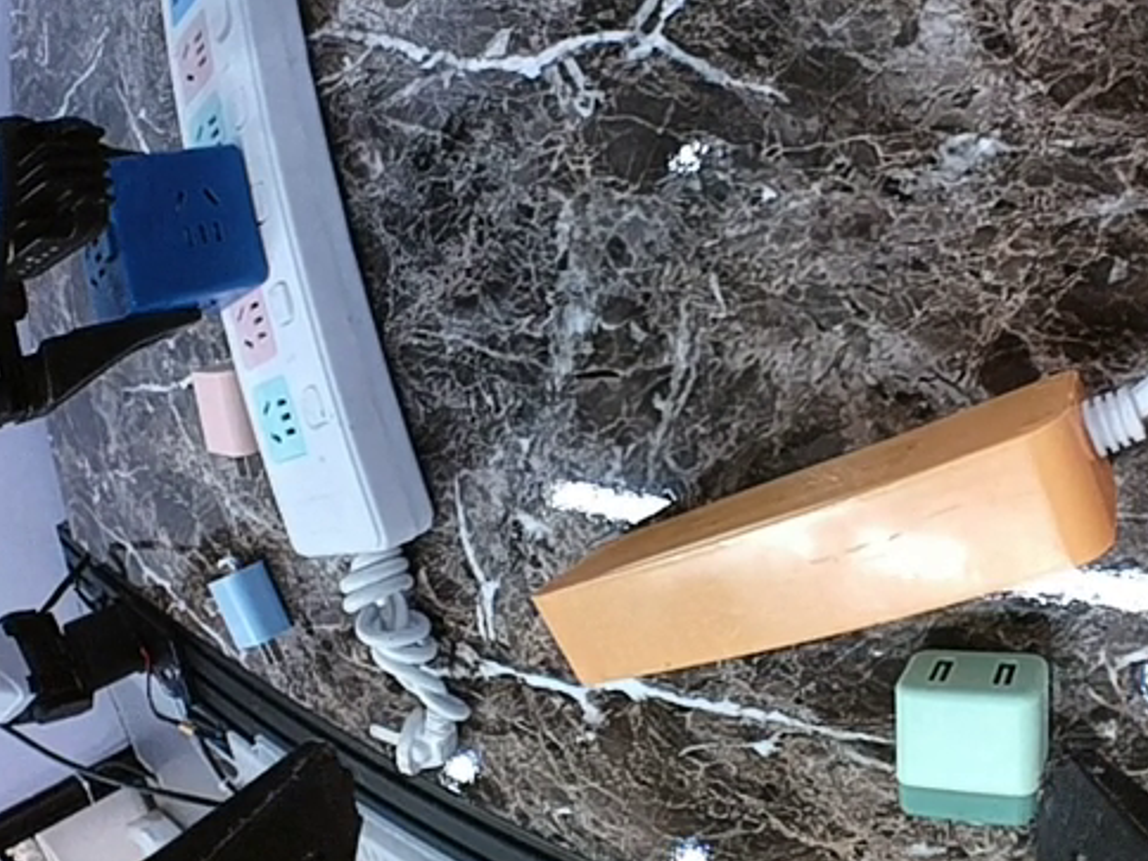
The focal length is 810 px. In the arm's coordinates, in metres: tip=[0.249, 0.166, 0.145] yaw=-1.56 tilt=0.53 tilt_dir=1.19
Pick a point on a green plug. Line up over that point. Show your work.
Green plug: pixel (973, 710)
Going straight down, the gripper lands at: (895, 545)
Offset right in the picture ~ 0.020 m
Offset up in the picture ~ -0.055 m
Picture right, in the arm's axes = (cos(yaw), sin(yaw)) = (cos(-1.56), sin(-1.56)) = (0.011, -1.000)
Picture up, in the arm's axes = (-sin(yaw), cos(yaw)) = (1.000, 0.011)
Move = offset right * picture right + offset up * picture up = 0.020 * (0.011, -1.000) + (-0.055) * (1.000, 0.011) = (-0.055, -0.021) m
Target = tip + move = (0.249, 0.166) + (-0.055, -0.021) = (0.194, 0.145) m
Distance to move = sqrt((-0.055)**2 + (-0.021)**2) = 0.059 m
Lined up before moving (within 0.02 m)? 0.059 >= 0.02, so no
